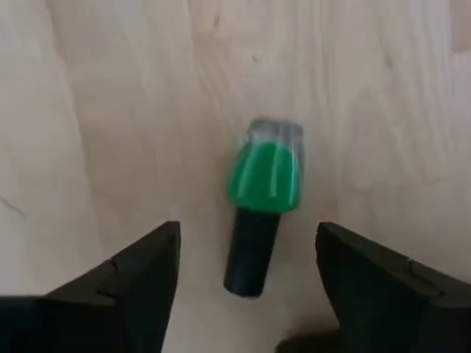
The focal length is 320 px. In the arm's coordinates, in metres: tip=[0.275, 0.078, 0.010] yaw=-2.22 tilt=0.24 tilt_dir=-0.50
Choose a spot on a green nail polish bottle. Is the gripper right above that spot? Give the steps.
Green nail polish bottle: pixel (265, 180)
Spot straight below the gripper: (246, 232)
Error right in the picture ~ 0.005 m
Error up in the picture ~ 0.018 m
Picture right, in the arm's axes = (cos(yaw), sin(yaw)) = (cos(-2.22), sin(-2.22)) = (-0.605, -0.797)
Picture up, in the arm's axes = (-sin(yaw), cos(yaw)) = (0.797, -0.605)
Move = error right * picture right + error up * picture up = 0.005 * (-0.605, -0.797) + 0.018 * (0.797, -0.605) = (0.011, -0.015) m
Goal = tip + move = (0.275, 0.078) + (0.011, -0.015) = (0.286, 0.063) m
Length of the move = sqrt(0.011**2 + (-0.015)**2) = 0.019 m
Lined up (within 0.02 m)? 0.019 < 0.02, so yes
